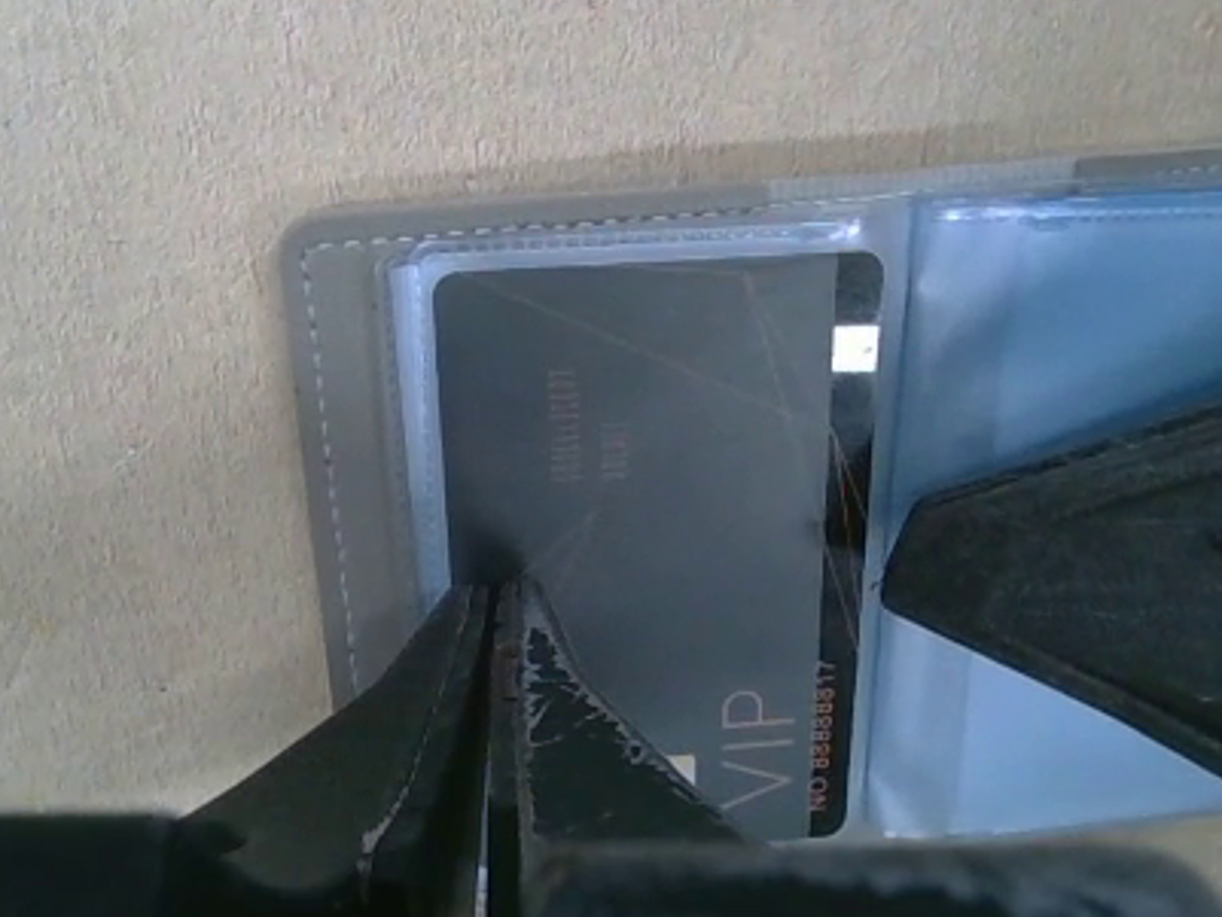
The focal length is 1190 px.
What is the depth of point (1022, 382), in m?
0.156
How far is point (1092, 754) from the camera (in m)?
0.175
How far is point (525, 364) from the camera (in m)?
0.144
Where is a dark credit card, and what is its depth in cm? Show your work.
Location: (659, 421)
Opposite edges: (452, 563), (863, 543)
Apparent size = sqrt((863 - 452)**2 + (563 - 543)**2) = 411 px
Real size ~ 5.5 cm
Depth = focal length * real size / apparent size = 1190 * 5.5 / 411 = 15.9 cm
